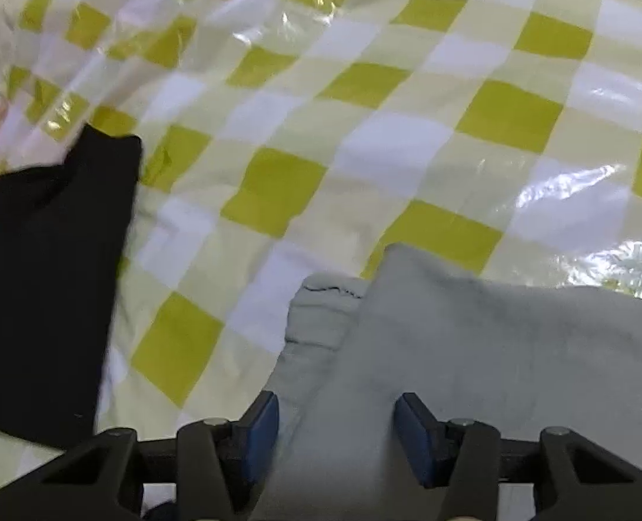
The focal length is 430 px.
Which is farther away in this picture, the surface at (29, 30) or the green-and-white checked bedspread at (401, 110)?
the surface at (29, 30)
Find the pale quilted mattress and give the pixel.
pale quilted mattress not visible
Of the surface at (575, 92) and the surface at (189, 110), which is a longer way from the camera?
the surface at (189, 110)
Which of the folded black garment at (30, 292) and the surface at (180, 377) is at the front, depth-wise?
the surface at (180, 377)
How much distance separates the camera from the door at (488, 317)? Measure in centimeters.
no door visible
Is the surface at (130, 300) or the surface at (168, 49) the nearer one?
the surface at (130, 300)
